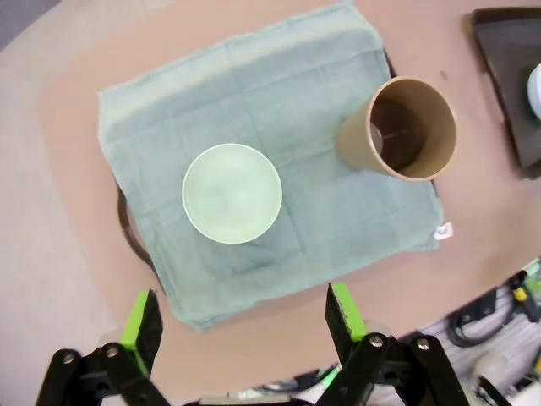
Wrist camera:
viewer distance to the mat located at (279, 94) = 0.38 m
camera depth of the brown cup located at (399, 128) = 0.35 m
camera range to the pale green bowl located at (232, 193) = 0.39 m
closest to lens, the point at (73, 345) or the point at (374, 331) = the point at (374, 331)
depth of the dark tray located at (125, 228) = 0.38 m
closer: the point at (367, 149) or the point at (173, 208) = the point at (367, 149)
distance camera to the point at (445, 288) = 0.41 m
